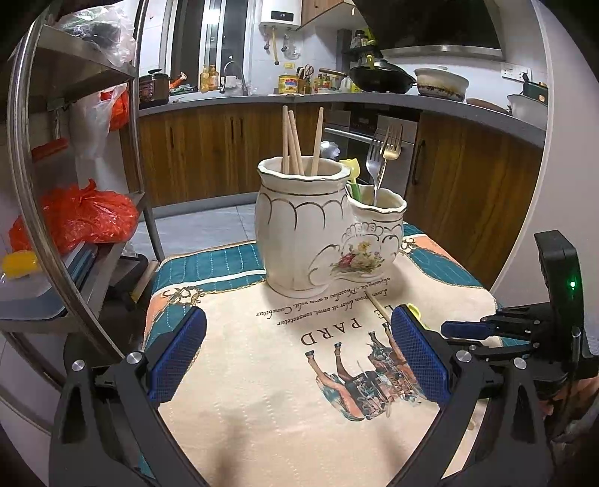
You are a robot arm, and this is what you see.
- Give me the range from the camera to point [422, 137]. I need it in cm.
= 57.1
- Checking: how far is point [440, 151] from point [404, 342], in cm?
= 64.5
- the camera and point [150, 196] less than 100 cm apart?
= No
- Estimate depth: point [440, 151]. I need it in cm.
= 52.6
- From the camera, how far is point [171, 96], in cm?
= 141.8
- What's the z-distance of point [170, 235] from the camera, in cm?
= 126.8
